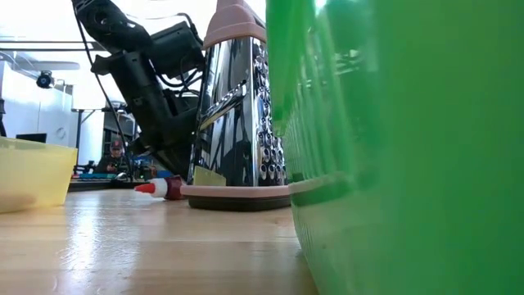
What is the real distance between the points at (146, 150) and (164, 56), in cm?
17.9
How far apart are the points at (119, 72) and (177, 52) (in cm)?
8.1
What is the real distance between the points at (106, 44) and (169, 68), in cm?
9.3
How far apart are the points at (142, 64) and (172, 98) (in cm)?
6.0
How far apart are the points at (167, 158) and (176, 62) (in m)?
0.134
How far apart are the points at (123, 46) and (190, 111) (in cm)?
15.5
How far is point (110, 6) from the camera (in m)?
0.367
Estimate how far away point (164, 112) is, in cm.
38.0
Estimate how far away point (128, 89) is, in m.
0.365
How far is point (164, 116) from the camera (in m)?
0.379
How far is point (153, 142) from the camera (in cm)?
40.7
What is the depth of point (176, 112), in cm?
39.8
